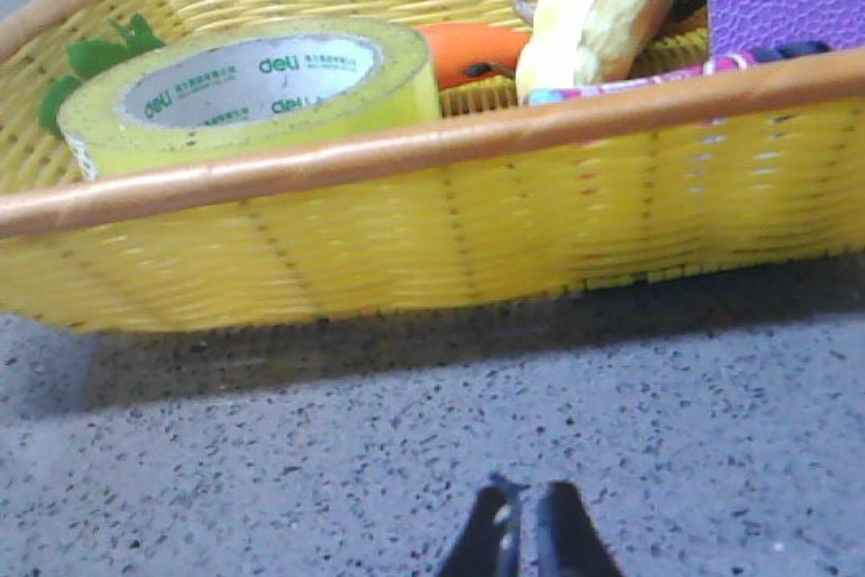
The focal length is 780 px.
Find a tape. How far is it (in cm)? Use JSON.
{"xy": [258, 90], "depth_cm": 28.9}
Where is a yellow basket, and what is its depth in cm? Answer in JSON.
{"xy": [482, 199], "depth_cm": 17.7}
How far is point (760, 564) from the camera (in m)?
0.155
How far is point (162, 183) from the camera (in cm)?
16.3
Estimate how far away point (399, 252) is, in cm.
19.4
